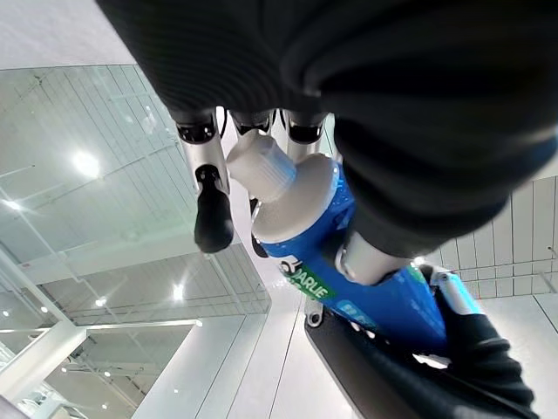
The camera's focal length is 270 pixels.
in the picture how much farther away the point at (217, 224) is than the point at (452, 18)
In inches, please. Leave out the unit.
Answer: 3.6
Compute the depth of the point at (350, 324) in camera coordinates. In inches, please. Leave out the unit.
Answer: 6.1
What is the direct line distance between the point at (217, 224) and the point at (350, 324), in inches? Leave out the unit.
Answer: 3.7
